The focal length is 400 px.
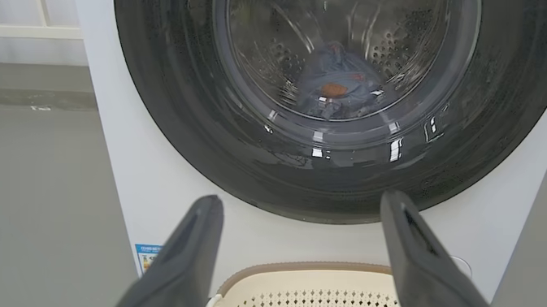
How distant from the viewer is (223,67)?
1.522 feet

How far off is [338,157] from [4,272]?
1.993ft

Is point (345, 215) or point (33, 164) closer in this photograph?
point (345, 215)

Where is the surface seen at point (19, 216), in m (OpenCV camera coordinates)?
(-0.493, 0.123, 0.824)

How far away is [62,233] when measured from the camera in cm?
78.9

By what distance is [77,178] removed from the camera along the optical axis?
928mm

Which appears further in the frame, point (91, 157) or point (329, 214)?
point (91, 157)

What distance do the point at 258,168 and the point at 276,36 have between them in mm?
165

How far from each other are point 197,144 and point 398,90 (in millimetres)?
261

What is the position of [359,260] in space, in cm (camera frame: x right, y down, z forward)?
(12.7, 15.8, 58.6)

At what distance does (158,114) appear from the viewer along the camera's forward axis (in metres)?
0.458

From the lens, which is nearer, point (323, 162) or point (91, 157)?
point (323, 162)

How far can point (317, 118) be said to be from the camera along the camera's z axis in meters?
0.532

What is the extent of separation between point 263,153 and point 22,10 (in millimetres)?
1023

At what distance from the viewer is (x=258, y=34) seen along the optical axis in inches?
18.93

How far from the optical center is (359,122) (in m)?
0.517

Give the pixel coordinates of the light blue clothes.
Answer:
[335, 88]

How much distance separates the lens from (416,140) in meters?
0.463
